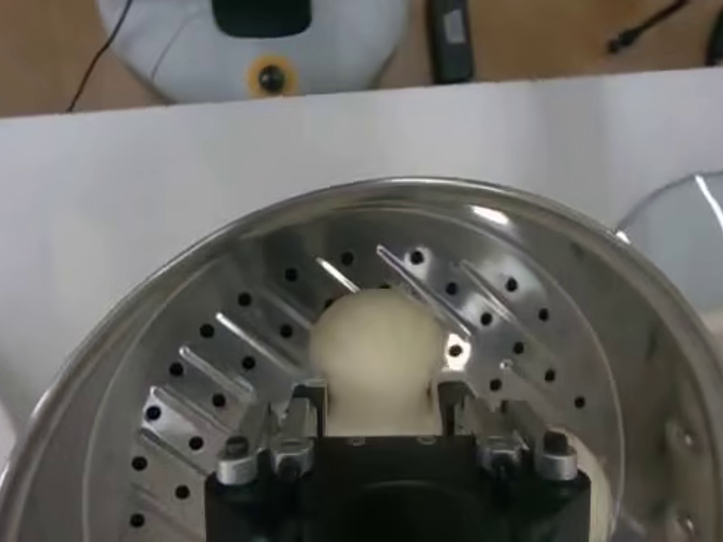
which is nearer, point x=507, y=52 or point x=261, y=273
point x=261, y=273
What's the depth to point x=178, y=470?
about 0.229m
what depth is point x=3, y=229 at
about 0.341m
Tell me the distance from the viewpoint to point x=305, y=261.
about 0.233m
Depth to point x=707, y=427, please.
about 0.207m
